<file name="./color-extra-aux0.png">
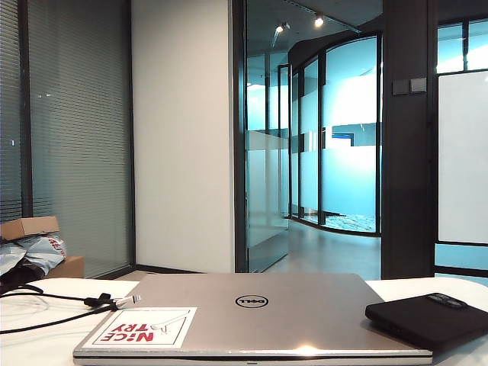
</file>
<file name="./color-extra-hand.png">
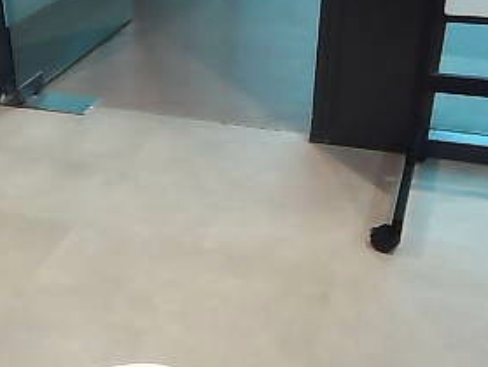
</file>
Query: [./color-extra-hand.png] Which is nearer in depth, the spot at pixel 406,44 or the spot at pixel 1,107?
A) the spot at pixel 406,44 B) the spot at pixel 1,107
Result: A) the spot at pixel 406,44
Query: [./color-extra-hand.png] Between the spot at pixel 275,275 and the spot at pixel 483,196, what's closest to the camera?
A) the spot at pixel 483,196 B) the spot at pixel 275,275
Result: B) the spot at pixel 275,275
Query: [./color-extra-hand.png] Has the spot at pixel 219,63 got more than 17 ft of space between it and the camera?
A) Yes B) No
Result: B) No
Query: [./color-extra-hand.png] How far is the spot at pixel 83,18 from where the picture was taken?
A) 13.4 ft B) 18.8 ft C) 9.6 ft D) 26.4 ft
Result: C) 9.6 ft
